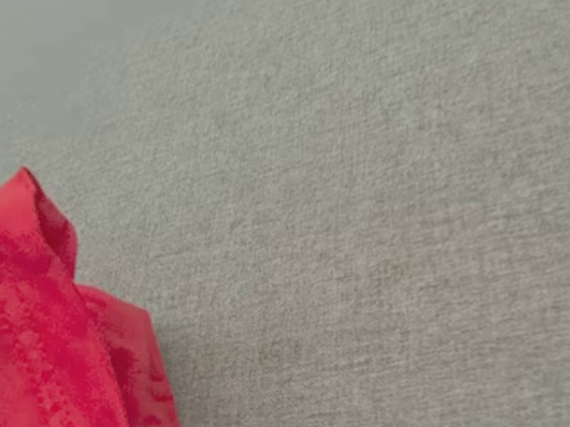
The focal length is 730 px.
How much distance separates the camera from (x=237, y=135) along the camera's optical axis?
0.268m

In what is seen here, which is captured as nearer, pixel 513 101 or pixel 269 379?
pixel 269 379

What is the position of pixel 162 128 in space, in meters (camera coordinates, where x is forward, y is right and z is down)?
(0.297, -0.049, -0.033)

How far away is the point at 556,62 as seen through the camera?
222mm

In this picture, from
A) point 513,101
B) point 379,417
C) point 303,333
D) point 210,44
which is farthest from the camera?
point 210,44

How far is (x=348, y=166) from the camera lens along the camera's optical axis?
22.8cm

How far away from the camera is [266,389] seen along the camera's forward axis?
181 mm

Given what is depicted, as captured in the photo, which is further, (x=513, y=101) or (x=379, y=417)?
(x=513, y=101)

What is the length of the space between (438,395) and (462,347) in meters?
0.013

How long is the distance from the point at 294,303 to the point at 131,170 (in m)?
0.112

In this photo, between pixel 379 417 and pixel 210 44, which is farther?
pixel 210 44

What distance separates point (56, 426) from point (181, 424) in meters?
0.055

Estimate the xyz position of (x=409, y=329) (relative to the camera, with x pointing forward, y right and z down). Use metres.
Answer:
(0.177, 0.030, 0.028)

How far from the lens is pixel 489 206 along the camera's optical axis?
19.4 cm

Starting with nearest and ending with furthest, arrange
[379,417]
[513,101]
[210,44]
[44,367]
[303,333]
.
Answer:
[44,367] < [379,417] < [303,333] < [513,101] < [210,44]

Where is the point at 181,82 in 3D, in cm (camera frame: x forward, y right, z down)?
(32.0, -4.4, -5.3)

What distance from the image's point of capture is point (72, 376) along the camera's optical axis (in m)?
0.137

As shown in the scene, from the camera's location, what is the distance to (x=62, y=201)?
0.289 metres

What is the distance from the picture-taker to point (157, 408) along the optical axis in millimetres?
176

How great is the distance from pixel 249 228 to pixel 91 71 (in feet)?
0.617

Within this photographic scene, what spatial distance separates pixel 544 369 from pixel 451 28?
0.443 feet

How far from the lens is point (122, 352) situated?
0.568 feet

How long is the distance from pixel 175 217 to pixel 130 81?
0.120 metres
